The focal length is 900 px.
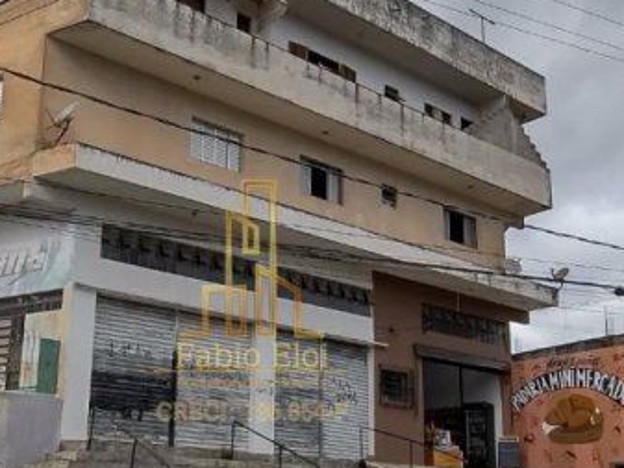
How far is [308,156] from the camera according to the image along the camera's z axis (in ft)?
71.2

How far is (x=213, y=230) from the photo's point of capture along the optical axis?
1882 cm

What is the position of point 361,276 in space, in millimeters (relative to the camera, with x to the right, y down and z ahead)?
(1174, 1062, 21968)

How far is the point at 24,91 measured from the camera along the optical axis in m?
17.4

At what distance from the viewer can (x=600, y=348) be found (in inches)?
1157

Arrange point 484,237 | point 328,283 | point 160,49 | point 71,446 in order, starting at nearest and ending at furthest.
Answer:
point 71,446 < point 160,49 < point 328,283 < point 484,237

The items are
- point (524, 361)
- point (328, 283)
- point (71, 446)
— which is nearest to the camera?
point (71, 446)

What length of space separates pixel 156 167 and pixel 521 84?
14.8 meters

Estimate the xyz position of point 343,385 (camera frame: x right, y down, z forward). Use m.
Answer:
(0.71, 3.57, 20.93)

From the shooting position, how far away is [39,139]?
17.0 meters

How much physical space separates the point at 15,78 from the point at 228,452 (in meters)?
8.31

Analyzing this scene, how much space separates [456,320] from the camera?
25.0 metres

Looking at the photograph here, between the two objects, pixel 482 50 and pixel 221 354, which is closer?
pixel 221 354

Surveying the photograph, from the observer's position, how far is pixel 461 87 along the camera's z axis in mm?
26940

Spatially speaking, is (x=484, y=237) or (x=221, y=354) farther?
(x=484, y=237)

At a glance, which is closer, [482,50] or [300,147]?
[300,147]

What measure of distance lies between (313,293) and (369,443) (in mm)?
3854

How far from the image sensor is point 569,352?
30356 millimetres

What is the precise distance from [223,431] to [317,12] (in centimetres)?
1063

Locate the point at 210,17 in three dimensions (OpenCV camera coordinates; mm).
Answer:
(-2162, -4467, 19184)

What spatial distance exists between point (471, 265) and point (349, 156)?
4.60m

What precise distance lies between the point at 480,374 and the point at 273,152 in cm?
968

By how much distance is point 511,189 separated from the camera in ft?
85.0
